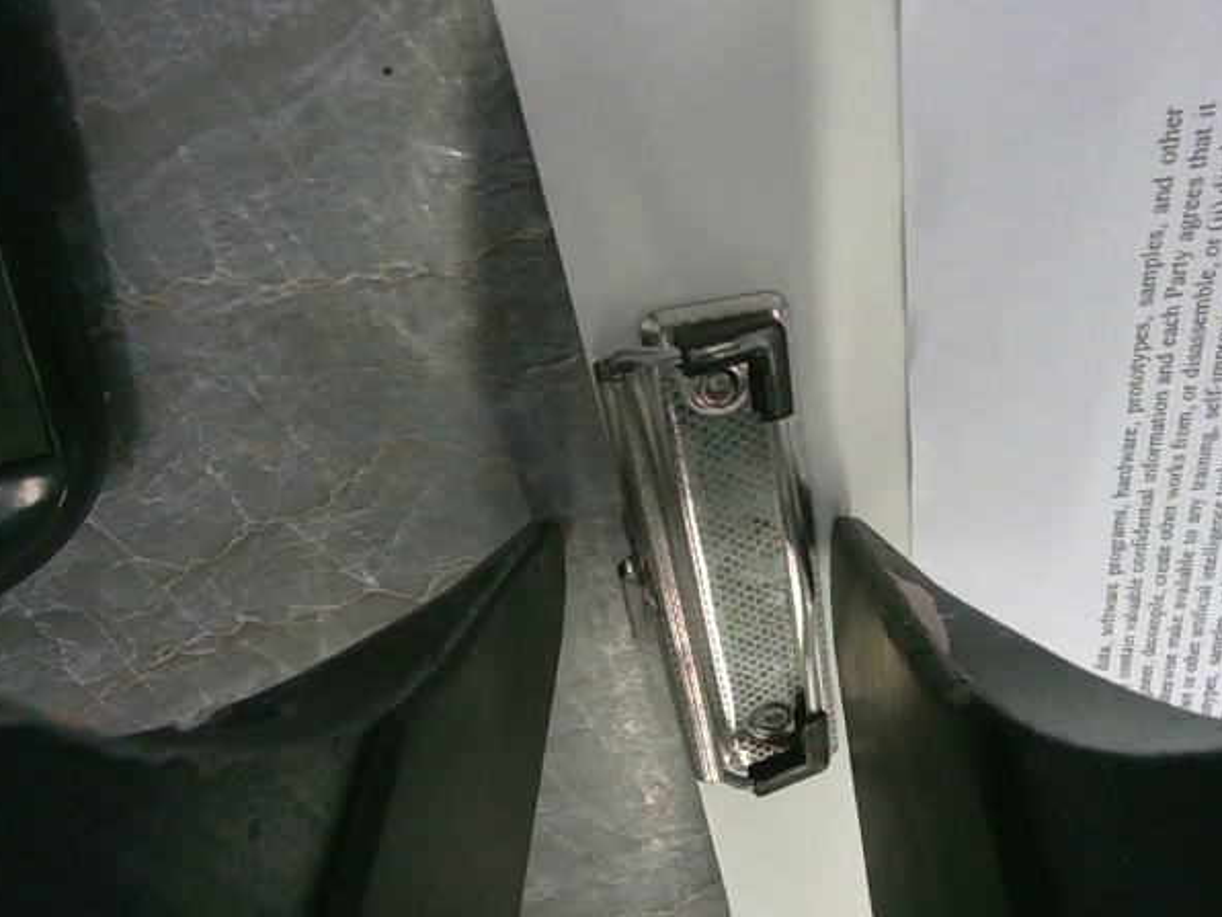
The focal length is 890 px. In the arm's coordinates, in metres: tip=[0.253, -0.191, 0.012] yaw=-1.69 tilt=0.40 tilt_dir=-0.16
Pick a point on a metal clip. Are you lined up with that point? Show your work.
Metal clip: at (718, 573)
Spot straight below the gripper: (693, 538)
Offset right in the picture ≈ 0.003 m
Offset up in the picture ≈ -0.004 m
Picture right, in the arm's axes = (cos(yaw), sin(yaw)) = (cos(-1.69), sin(-1.69)) = (-0.119, -0.993)
Picture up, in the arm's axes = (-sin(yaw), cos(yaw)) = (0.993, -0.119)
Move = offset right · picture right + offset up · picture up = 0.003 · (-0.119, -0.993) + (-0.004) · (0.993, -0.119) = (-0.004, -0.003) m
Target = tip + move = (0.253, -0.191) + (-0.004, -0.003) = (0.249, -0.194) m
Distance to move = √((-0.004)² + (-0.003)²) = 0.005 m
Lined up (within 0.02 m)? 0.005 < 0.02, so yes
